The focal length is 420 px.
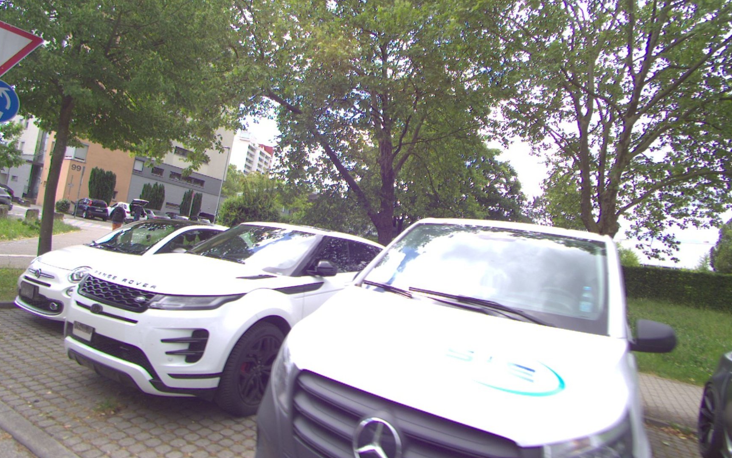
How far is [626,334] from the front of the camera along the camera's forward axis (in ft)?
7.13

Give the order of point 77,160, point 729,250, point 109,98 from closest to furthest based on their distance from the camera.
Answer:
point 109,98 → point 729,250 → point 77,160

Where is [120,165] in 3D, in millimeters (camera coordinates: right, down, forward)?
(-24593, -6092, 41677)

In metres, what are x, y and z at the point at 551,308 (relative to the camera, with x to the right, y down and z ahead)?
(1.16, 0.48, 2.61)

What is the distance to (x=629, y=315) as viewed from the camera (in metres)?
2.28

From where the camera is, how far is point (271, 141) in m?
15.1

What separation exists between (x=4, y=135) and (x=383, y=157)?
27.4 m

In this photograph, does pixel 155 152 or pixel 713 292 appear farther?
pixel 713 292

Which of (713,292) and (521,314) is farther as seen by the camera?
(713,292)

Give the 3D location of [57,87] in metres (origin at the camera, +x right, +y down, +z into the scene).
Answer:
(-5.60, -2.46, 7.58)

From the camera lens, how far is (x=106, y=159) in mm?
40660

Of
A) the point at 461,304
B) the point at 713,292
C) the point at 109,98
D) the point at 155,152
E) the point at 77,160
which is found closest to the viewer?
the point at 461,304

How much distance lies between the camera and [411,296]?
2.59 meters

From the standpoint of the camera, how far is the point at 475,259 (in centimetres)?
392

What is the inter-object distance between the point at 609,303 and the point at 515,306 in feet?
1.86

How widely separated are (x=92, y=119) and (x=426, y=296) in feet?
27.1

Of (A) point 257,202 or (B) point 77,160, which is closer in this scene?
(A) point 257,202

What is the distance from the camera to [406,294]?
8.53 feet

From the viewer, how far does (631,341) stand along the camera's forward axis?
7.51 feet

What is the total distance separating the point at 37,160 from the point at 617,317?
5787 cm

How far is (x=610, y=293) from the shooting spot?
2.35 m

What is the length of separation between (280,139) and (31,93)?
27.9ft

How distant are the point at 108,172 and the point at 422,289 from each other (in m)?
40.6
